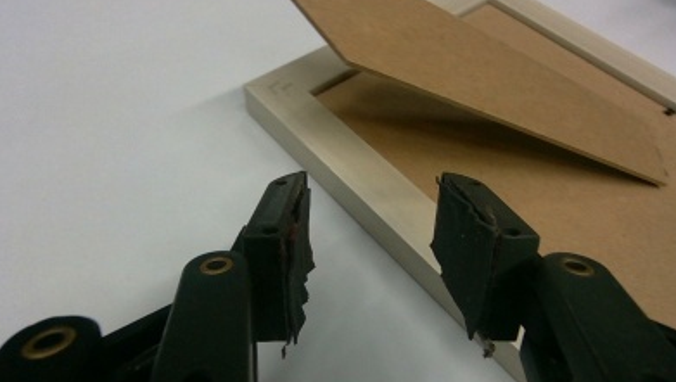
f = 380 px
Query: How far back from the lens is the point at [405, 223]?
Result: About 150 millimetres
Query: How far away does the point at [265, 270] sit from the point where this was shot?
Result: About 74 millimetres
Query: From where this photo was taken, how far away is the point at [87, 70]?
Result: About 210 millimetres
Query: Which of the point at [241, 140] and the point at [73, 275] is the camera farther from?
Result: The point at [241, 140]
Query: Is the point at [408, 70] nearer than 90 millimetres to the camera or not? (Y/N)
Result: N
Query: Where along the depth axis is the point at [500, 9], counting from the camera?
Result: About 245 millimetres
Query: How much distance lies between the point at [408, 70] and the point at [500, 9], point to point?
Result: About 154 millimetres
